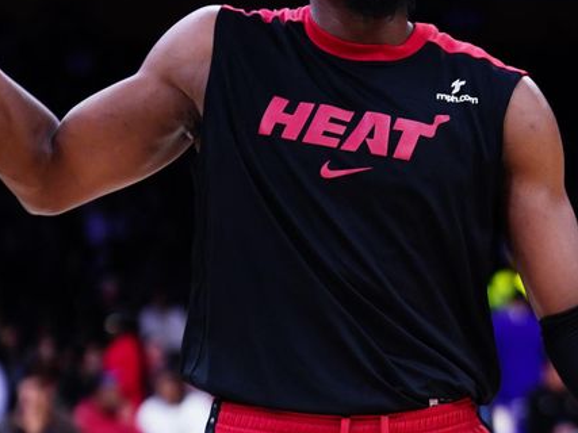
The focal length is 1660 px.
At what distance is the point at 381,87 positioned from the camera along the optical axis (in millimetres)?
3151

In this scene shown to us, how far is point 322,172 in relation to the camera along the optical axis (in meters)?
3.05

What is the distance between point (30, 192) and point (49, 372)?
8048 mm

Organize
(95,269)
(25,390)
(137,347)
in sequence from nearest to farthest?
(25,390), (137,347), (95,269)

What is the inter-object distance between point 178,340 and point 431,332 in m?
10.8

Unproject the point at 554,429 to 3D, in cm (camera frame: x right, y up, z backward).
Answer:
(190, -153, -1189)

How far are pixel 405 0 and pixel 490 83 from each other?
236mm

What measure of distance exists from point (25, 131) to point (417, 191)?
0.82 meters

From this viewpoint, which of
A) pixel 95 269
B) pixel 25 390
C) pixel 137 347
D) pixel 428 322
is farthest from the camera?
pixel 95 269

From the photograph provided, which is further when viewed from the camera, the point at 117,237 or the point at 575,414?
the point at 117,237

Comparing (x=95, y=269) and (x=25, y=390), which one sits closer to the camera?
(x=25, y=390)

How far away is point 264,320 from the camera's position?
3015 millimetres

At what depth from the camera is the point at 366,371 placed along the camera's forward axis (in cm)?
297

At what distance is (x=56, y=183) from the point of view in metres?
3.35

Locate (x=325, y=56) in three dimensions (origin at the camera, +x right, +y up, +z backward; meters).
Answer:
(0.07, 0.31, -3.21)

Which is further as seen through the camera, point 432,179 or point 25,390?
point 25,390

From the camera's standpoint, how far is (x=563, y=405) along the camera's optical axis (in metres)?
11.9

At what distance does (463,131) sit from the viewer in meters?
3.13

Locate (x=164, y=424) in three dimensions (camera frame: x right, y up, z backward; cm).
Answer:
(-80, -133, -1072)

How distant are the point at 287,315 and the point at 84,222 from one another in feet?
46.7

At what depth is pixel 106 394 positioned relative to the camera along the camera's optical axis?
10.8 metres

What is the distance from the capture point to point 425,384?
2.99m

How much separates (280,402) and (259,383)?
54 mm
